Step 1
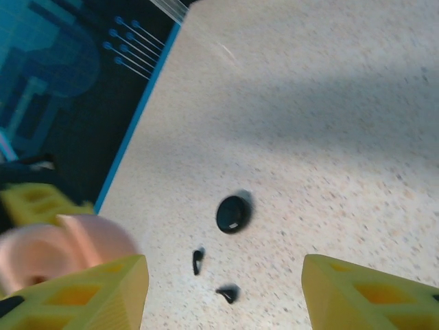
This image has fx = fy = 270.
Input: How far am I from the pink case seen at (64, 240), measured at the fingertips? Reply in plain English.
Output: Roughly 2.3 inches.
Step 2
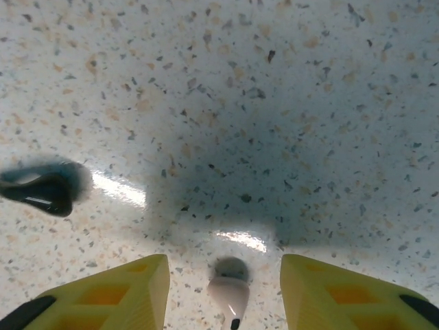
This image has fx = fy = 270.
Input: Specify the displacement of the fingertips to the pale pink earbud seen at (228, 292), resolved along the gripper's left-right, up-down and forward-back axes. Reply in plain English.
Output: 0.1 inches right, 0.6 inches down and 0.1 inches forward in the gripper frame.
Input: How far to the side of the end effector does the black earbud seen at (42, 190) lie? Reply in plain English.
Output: 2.5 inches left to line up with the black earbud seen at (42, 190).
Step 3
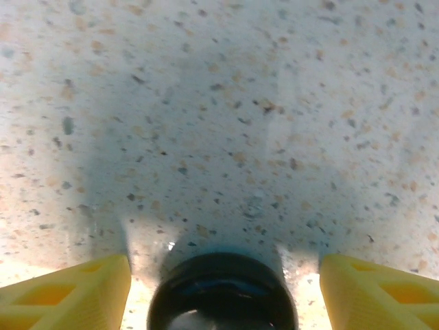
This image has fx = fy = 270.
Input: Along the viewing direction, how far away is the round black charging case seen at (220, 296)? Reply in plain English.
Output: Depth: 3.0 inches.
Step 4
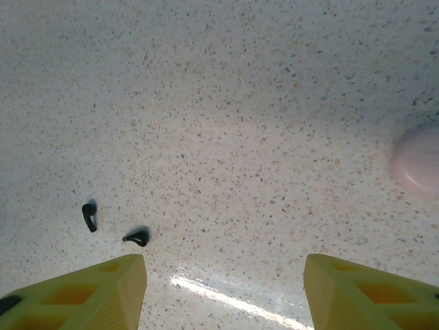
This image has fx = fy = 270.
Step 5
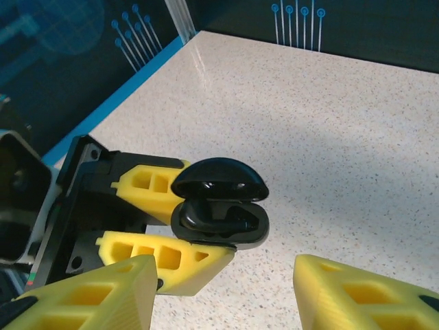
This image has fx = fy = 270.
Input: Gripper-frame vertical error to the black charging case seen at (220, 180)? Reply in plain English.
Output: Around 0.5 inches up, I think.
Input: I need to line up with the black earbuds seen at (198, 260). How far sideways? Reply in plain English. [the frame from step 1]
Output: Probably 1.3 inches left.
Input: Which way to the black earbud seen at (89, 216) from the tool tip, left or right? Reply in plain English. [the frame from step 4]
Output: left
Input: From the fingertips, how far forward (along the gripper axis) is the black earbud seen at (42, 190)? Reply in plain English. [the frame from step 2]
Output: The black earbud seen at (42, 190): 0.4 inches.
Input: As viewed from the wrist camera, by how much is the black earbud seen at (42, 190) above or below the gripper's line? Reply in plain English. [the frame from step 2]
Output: Move 1.0 inches up.
